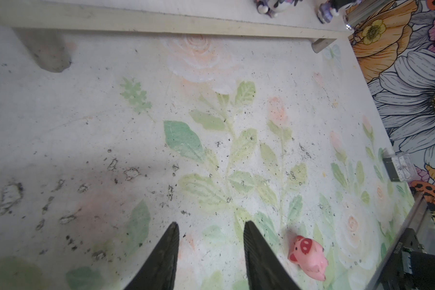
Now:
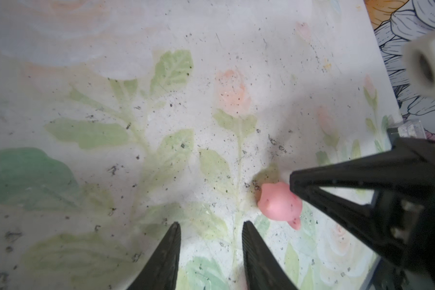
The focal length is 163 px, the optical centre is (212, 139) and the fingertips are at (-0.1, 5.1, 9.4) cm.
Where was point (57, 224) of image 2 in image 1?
[193, 167]
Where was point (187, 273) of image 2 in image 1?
[254, 221]
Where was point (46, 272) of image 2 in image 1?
[188, 193]
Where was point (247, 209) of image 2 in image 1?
[287, 189]
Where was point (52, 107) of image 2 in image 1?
[192, 103]
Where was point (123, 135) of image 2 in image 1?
[222, 125]
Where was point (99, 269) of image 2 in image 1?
[211, 200]
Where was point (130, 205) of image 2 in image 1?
[225, 167]
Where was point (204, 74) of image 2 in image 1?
[261, 97]
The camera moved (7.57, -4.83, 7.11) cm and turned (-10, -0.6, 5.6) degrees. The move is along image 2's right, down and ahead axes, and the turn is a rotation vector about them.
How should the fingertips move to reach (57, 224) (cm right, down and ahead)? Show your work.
In image 1: (193, 167)
Lens distortion: small
With the camera's turn undone = (193, 167) rotated by (10, 0.6, -5.6) degrees = (196, 140)
Parallax in x = 196 - 57 = 139 px
Pixels from centre = 196 - 212 = -16 px
Depth = (focal length × move right - pixels from centre × move ahead) / parallax = (163 × 7.57 - (-16) × 7.11) / 139 = (1233.91 - (-113.76)) / 139 = 1347.67 / 139 = 9.7 cm
Right of the camera ≈ -9.3 cm
Down from the camera ≈ 4.7 cm
From the fingertips = (right, down, depth) - fingertips = (-9.3, 4.7, 9.7) - (-0.1, 5.1, 9.4) = (-9.2, -0.4, 0.3) cm
Between the fingers? no
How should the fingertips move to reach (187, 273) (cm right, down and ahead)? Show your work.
In image 1: (254, 221)
Lens distortion: small
With the camera's turn undone = (254, 221) rotated by (10, 0.6, -5.6) degrees = (259, 184)
Parallax in y = 184 - 273 = -89 px
Pixels from centre = 184 - 139 = 45 px
Depth = (focal length × move down - pixels from centre × move ahead) / parallax = (163 × (-4.83) - 45 × 7.11) / (-89) = (-787.29 - 319.95) / (-89) = -1107.24 / (-89) = 12.4 cm
Right of the camera ≈ -2.0 cm
Down from the camera ≈ 9.5 cm
From the fingertips = (right, down, depth) - fingertips = (-2.0, 9.5, 12.4) - (-0.1, 5.1, 9.4) = (-1.9, 4.4, 3.0) cm
Between the fingers? no
